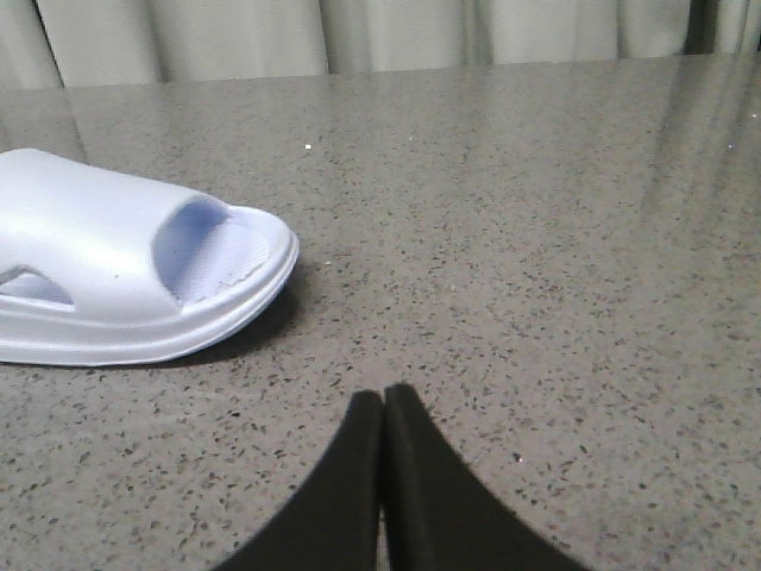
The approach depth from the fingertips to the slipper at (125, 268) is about 0.097 meters.
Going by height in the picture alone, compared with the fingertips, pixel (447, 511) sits lower.
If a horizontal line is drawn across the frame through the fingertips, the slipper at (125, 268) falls above it.
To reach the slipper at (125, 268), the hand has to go left.
